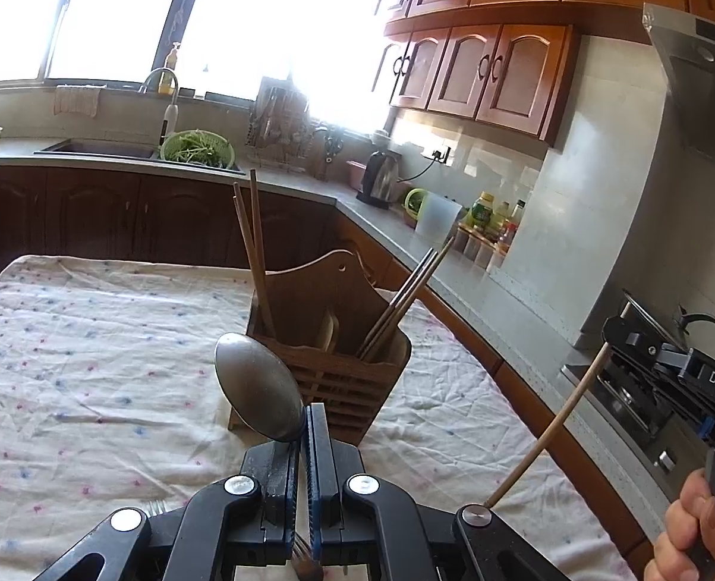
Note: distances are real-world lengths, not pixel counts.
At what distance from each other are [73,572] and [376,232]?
3.643 ft

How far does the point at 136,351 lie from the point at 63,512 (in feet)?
0.722

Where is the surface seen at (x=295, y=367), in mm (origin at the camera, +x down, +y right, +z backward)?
(66, -53, -309)

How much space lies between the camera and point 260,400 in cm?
9.1

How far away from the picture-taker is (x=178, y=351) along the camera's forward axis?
395 mm

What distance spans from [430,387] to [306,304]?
0.895 feet

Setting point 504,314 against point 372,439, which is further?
point 504,314

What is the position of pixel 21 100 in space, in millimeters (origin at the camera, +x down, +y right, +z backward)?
(-963, -1484, -984)

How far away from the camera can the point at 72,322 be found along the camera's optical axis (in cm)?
35.6

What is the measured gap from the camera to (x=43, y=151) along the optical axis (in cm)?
88.2

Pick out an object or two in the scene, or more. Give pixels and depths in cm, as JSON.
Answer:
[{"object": "metal spoon", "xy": [259, 387], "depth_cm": 9.1}, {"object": "wooden utensil holder", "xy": [335, 364], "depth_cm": 31.3}, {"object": "floral cloth", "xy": [78, 376], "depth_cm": 29.3}, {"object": "green colander", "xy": [196, 147], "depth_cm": 130.6}]

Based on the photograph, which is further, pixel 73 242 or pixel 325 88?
pixel 325 88

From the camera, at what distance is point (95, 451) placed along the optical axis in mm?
234

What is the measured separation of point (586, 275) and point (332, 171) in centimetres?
126.1

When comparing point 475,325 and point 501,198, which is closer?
point 475,325

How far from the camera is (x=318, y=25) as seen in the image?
163.1 cm

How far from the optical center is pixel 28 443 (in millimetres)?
200

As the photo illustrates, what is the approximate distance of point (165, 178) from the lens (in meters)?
1.064
